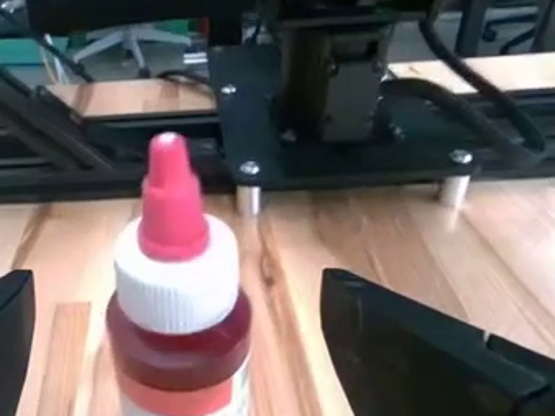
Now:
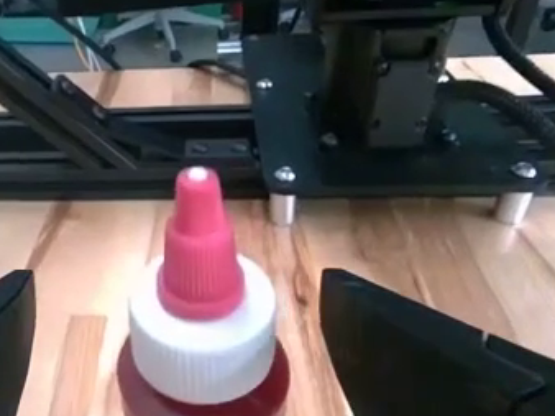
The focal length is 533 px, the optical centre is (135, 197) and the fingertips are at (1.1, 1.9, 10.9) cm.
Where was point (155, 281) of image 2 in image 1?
[136, 234]
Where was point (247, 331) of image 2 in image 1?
[213, 271]
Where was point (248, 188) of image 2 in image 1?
[217, 184]
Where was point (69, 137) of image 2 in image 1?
[49, 141]
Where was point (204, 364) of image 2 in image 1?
[179, 298]
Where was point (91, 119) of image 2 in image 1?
[68, 124]
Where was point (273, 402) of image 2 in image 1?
[238, 335]
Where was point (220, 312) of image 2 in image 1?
[191, 254]
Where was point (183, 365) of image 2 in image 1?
[161, 301]
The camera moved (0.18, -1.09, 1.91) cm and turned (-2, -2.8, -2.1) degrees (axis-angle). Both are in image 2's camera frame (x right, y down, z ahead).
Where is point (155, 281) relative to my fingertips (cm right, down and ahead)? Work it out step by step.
Same point in image 1: (136, 234)
Lens distortion: small
Without the rotation = (136, 234) rotated by (2, 2.8, 2.1) degrees = (161, 216)
Parallax in y = 216 - 281 = -65 px
Pixels from centre = 216 - 197 = 19 px
Depth = (focal length * move down - pixels from centre * move ahead) / parallax = (533 * (-1.09) - 19 * 1.91) / (-65) = (-580.97 - 36.29) / (-65) = -617.26 / (-65) = 9.5 cm
Right of the camera = (x - centre x) * depth / focal length = (155 - 135) * 9.5 / 533 = 0.4 cm
Down from the camera = (y - centre y) * depth / focal length = (281 - 197) * 9.5 / 533 = 1.5 cm
From the fingertips = (right, down, depth) - fingertips = (0.4, 1.5, 9.5) - (1.1, 1.9, 10.9) = (-0.7, -0.4, -1.4) cm
Between the fingers? yes
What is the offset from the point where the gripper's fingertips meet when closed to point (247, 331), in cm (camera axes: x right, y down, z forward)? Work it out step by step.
Same point in image 1: (213, 271)
Lens distortion: small
Without the rotation = (213, 271) rotated by (2, 2.8, 2.1) degrees = (237, 256)
Parallax in y = 256 - 331 = -75 px
Pixels from centre = 256 - 197 = 59 px
Depth = (focal length * move down - pixels from centre * move ahead) / parallax = (533 * (-1.09) - 59 * 1.91) / (-75) = (-580.97 - 112.69) / (-75) = -693.66 / (-75) = 9.2 cm
Right of the camera = (x - centre x) * depth / focal length = (247 - 135) * 9.2 / 533 = 1.9 cm
Down from the camera = (y - centre y) * depth / focal length = (331 - 197) * 9.2 / 533 = 2.3 cm
From the fingertips = (right, down, depth) - fingertips = (1.9, 2.3, 9.2) - (1.1, 1.9, 10.9) = (0.8, 0.4, -1.7) cm
Between the fingers? yes
